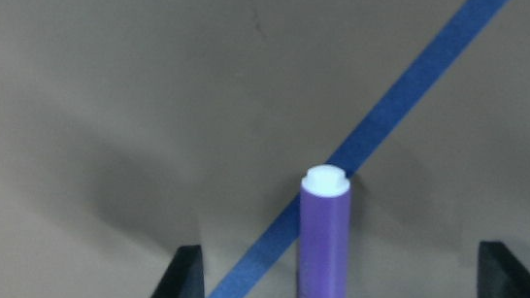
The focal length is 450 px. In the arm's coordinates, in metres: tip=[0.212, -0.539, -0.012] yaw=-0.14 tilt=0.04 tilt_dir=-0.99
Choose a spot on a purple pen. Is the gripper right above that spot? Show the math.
Purple pen: pixel (326, 247)
Where the gripper would land: (337, 253)
Offset right in the picture ≈ -0.005 m
Offset up in the picture ≈ 0.010 m
Picture right, in the arm's axes = (cos(yaw), sin(yaw)) = (cos(-0.14), sin(-0.14)) = (0.990, -0.140)
Picture up, in the arm's axes = (-sin(yaw), cos(yaw)) = (0.140, 0.990)
Move = offset right × picture right + offset up × picture up = -0.005 × (0.990, -0.140) + 0.010 × (0.140, 0.990) = (-0.004, 0.011) m
New position = tip + move = (0.212, -0.539) + (-0.004, 0.011) = (0.208, -0.528) m
Length of the move = √((-0.004)² + 0.011²) = 0.012 m
Lined up (within 0.02 m)? 0.012 < 0.02, so yes
